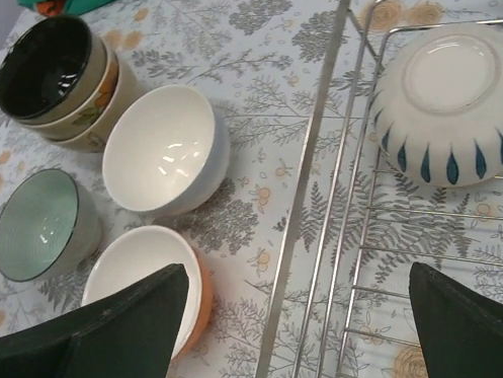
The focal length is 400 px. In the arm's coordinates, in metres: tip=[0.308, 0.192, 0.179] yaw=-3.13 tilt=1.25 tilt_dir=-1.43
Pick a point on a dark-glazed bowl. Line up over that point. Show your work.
Dark-glazed bowl: at (52, 70)
Spot straight below the gripper: (381, 319)
Offset right in the picture ≈ -0.299 m
Offset up in the picture ≈ 0.249 m
Picture right, in the arm's axes = (cos(yaw), sin(yaw)) = (cos(-3.13), sin(-3.13)) = (-1.000, -0.012)
Picture up, in the arm's axes = (-sin(yaw), cos(yaw)) = (0.012, -1.000)
Move = offset right · picture right + offset up · picture up = -0.299 · (-1.000, -0.012) + 0.249 · (0.012, -1.000) = (0.302, -0.245) m
Goal = tip + move = (0.308, 0.192) + (0.302, -0.245) = (0.610, -0.053) m
Length of the move = √(0.302² + (-0.245)²) = 0.389 m
Lined up before moving (within 0.02 m)? 0.389 ≥ 0.02, so no
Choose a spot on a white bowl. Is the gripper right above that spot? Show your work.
White bowl: at (166, 151)
Spot straight below the gripper: (381, 319)
Offset right in the picture ≈ -0.193 m
Offset up in the picture ≈ 0.165 m
Picture right, in the arm's axes = (cos(yaw), sin(yaw)) = (cos(-3.13), sin(-3.13)) = (-1.000, -0.012)
Picture up, in the arm's axes = (-sin(yaw), cos(yaw)) = (0.012, -1.000)
Move = offset right · picture right + offset up · picture up = -0.193 · (-1.000, -0.012) + 0.165 · (0.012, -1.000) = (0.195, -0.163) m
Goal = tip + move = (0.308, 0.192) + (0.195, -0.163) = (0.503, 0.029) m
Length of the move = √(0.195² + (-0.163)²) = 0.254 m
Lined up (within 0.02 m)? 0.254 ≥ 0.02, so no
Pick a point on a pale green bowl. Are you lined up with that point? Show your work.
Pale green bowl: at (50, 230)
Spot straight below the gripper: (381, 319)
Offset right in the picture ≈ -0.343 m
Offset up in the picture ≈ 0.104 m
Picture right, in the arm's axes = (cos(yaw), sin(yaw)) = (cos(-3.13), sin(-3.13)) = (-1.000, -0.012)
Picture up, in the arm's axes = (-sin(yaw), cos(yaw)) = (0.012, -1.000)
Move = offset right · picture right + offset up · picture up = -0.343 · (-1.000, -0.012) + 0.104 · (0.012, -1.000) = (0.344, -0.100) m
Goal = tip + move = (0.308, 0.192) + (0.344, -0.100) = (0.652, 0.092) m
Length of the move = √(0.344² + (-0.100)²) = 0.358 m
Lined up (within 0.02 m)? 0.358 ≥ 0.02, so no
